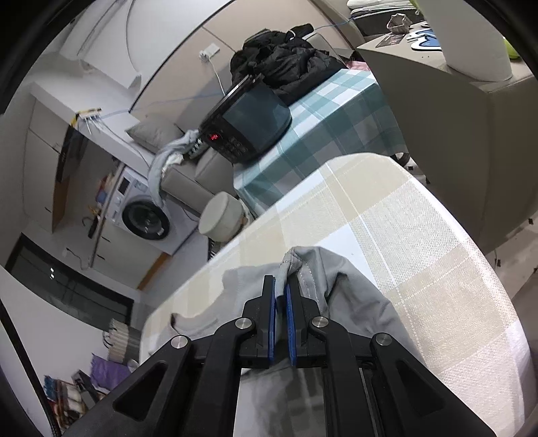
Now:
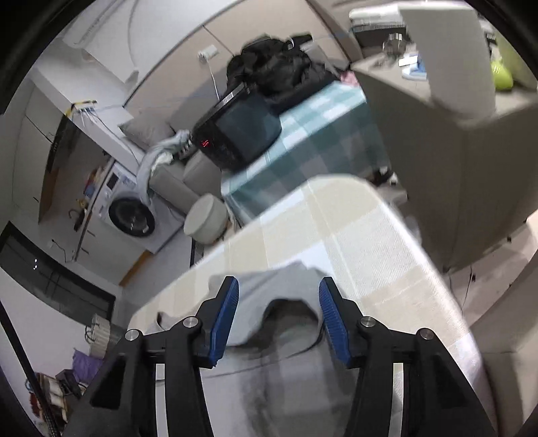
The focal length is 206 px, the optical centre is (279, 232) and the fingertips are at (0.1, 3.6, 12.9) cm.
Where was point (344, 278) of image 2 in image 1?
[377, 263]
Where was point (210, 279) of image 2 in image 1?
[224, 276]
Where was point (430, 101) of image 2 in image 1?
[447, 69]
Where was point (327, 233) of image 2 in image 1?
[353, 214]
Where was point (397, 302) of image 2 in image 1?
[440, 288]
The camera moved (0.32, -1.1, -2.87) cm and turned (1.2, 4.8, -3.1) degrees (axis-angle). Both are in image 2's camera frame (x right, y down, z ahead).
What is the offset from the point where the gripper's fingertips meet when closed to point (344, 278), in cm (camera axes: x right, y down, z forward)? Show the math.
Same point in image 1: (377, 263)
Lens distortion: too large to triangulate
Estimated depth ≈ 18.6 cm
Right of the camera ≈ 6.3 cm
Down from the camera ≈ 4.4 cm
Offset = (right, down, depth) - fingertips = (6.3, 4.4, 18.6) - (0.1, 3.6, 12.9) = (6.2, 0.8, 5.7) cm
Would the fingertips close on that exact spot? no
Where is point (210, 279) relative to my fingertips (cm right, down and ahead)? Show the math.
Same point in image 1: (224, 276)
Lens distortion: small
With the camera's turn undone = (224, 276) rotated by (-1.2, -4.8, 3.1) degrees = (202, 278)
Disparity in x = 202 - 210 = -8 px, too small to triangulate
Estimated depth ≈ 28.7 cm
Right of the camera ≈ -10.2 cm
Down from the camera ≈ 7.0 cm
Offset = (right, down, depth) - fingertips = (-10.2, 7.0, 28.7) - (0.1, 3.6, 12.9) = (-10.3, 3.4, 15.8) cm
Would the fingertips close on that exact spot? no
